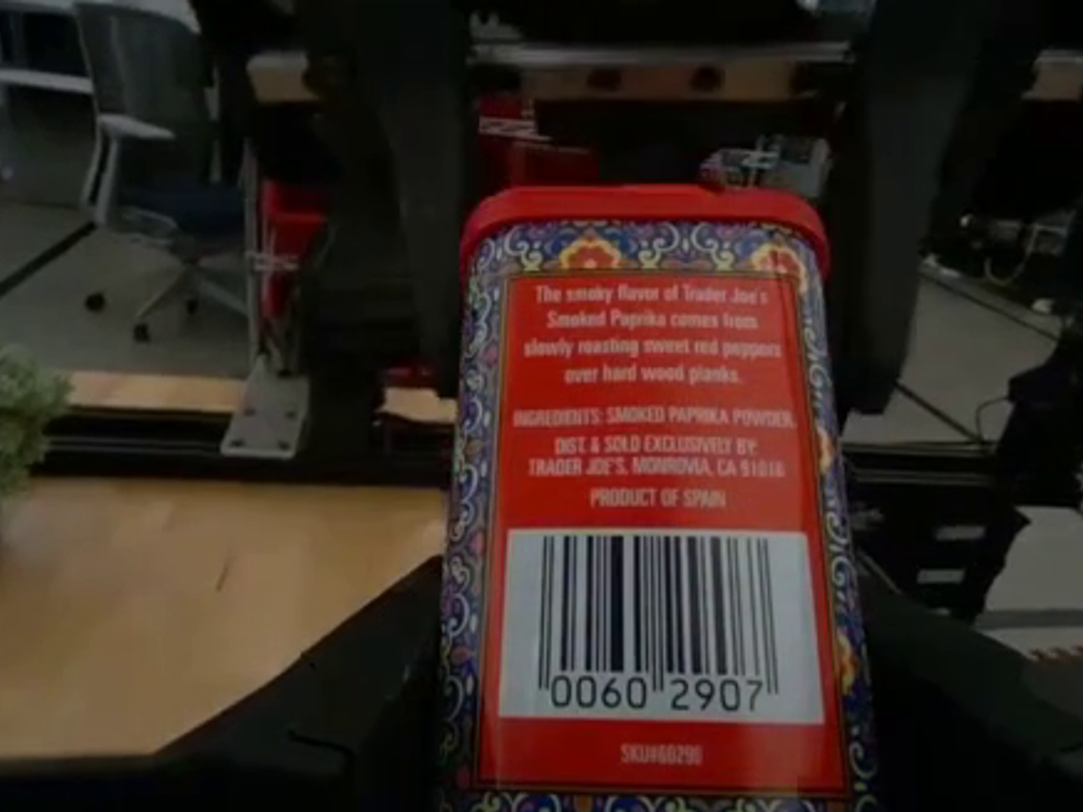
Q1. Need depth of the red smoked paprika tin from the camera. Reply in plain English.
A1. The red smoked paprika tin is at a depth of 7.5 cm.

Q2. Looking at this picture, how long is the barcode label? Reply in plain English.
A2. The span of the barcode label along its longest direction is 3.1 cm.

Q3. Judging by the image, how wide do you think the barcode label is? Reply in plain English.
A3. Side to side, the width of the barcode label is about 1.8 cm.

Q4. Tell me how far into the scene the barcode label sits, measured from the camera. Reply in plain English.
A4. Looking through the camera, the barcode label is about 7.9 cm away.

